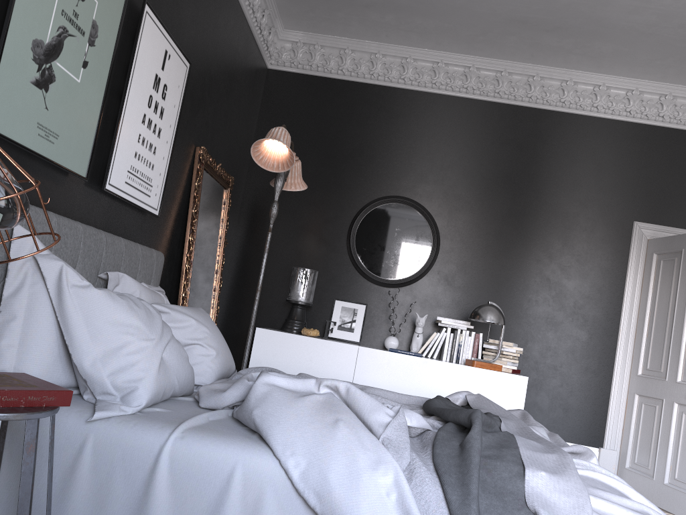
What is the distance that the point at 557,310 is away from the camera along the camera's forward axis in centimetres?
576

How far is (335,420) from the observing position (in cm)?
214

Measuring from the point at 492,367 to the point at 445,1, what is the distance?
317 centimetres

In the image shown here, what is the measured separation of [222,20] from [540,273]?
368 centimetres

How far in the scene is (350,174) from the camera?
603cm

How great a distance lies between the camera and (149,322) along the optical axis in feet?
8.05

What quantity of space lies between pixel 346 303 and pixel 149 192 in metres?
2.61

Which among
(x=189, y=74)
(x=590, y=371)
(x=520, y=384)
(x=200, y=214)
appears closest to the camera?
(x=189, y=74)

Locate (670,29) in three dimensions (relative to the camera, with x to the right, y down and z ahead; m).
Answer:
(2.70, -1.98, 4.90)

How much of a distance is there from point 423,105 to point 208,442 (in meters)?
4.78

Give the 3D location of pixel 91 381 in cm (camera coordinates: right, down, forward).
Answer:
(-94, 42, 223)

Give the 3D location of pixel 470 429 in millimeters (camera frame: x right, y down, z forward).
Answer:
(500, 626, 2325)

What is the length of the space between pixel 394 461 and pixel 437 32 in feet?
15.4

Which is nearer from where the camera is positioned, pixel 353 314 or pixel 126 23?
pixel 126 23

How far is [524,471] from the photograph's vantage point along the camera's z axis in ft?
6.56

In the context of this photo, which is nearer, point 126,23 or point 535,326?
point 126,23

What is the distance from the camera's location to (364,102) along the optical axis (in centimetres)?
610

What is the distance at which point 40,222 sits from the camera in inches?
96.9

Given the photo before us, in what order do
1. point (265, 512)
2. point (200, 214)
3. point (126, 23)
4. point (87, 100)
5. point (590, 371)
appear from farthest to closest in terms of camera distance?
1. point (590, 371)
2. point (200, 214)
3. point (126, 23)
4. point (87, 100)
5. point (265, 512)

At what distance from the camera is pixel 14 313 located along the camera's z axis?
7.23 feet

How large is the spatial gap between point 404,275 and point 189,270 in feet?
7.30

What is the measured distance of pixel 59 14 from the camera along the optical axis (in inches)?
99.6
